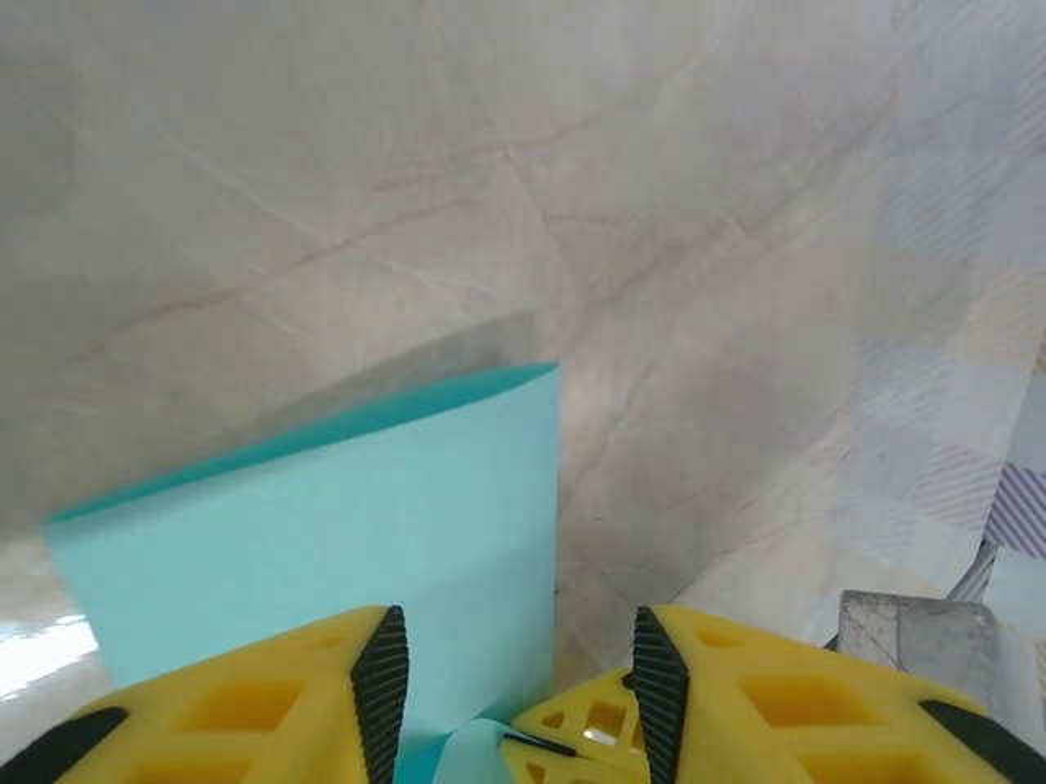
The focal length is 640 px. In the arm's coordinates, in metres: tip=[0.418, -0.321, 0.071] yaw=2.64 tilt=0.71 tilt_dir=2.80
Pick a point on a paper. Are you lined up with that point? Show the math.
Paper: at (327, 554)
Going straight down, the gripper lands at: (358, 506)
Error right in the picture ≈ -0.007 m
Error up in the picture ≈ -0.008 m
Picture right, in the arm's axes = (cos(yaw), sin(yaw)) = (cos(2.64), sin(2.64)) = (-0.877, 0.481)
Picture up, in the arm's axes = (-sin(yaw), cos(yaw)) = (-0.481, -0.877)
Move = error right * picture right + error up * picture up = -0.007 * (-0.877, 0.481) + (-0.008) * (-0.481, -0.877) = (0.010, 0.004) m
Goal = tip + move = (0.418, -0.321) + (0.010, 0.004) = (0.428, -0.317) m
Length of the move = sqrt(0.010^2 + 0.004^2) = 0.011 m
Lined up (within 0.02 m)? 0.011 < 0.02, so yes
